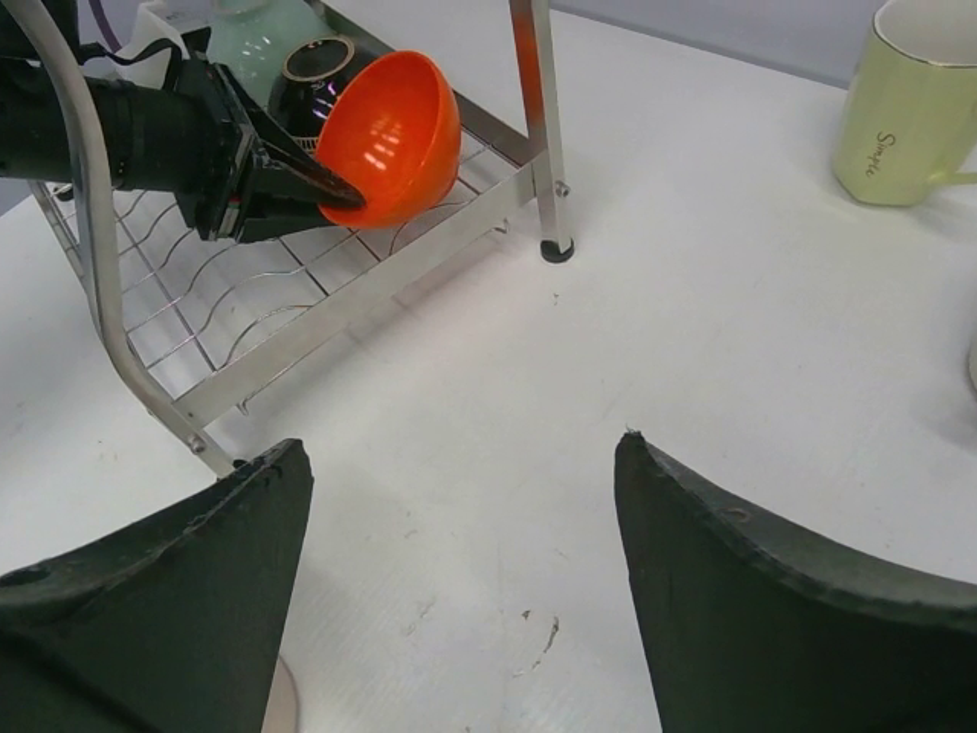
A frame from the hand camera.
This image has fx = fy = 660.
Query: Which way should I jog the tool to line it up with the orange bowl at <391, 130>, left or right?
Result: Going by the photo, left.
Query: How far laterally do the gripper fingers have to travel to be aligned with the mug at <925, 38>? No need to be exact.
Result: For the mug at <925, 38>: 27 cm right.
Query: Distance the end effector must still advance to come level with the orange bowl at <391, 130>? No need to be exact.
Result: Close to 32 cm.
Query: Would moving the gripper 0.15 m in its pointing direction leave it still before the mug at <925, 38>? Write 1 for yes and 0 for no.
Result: 1
